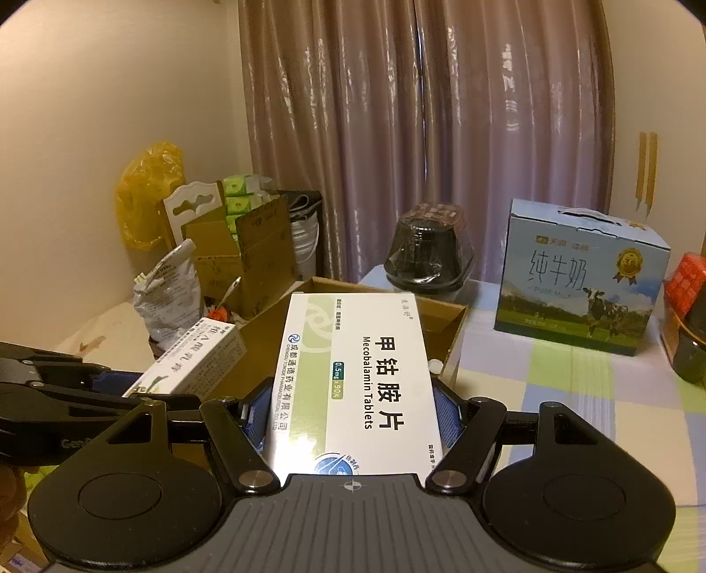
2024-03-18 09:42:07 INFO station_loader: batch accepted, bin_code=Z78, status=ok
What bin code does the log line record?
Z78
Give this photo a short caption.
Gripper holding a medicine box
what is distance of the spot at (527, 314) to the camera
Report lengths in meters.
0.48 m
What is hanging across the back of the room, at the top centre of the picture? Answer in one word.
Curtains
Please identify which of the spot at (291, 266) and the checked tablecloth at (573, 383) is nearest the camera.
The checked tablecloth at (573, 383)
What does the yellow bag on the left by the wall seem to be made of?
It seems to be made of thin plastic.
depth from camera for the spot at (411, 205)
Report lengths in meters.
1.48 m
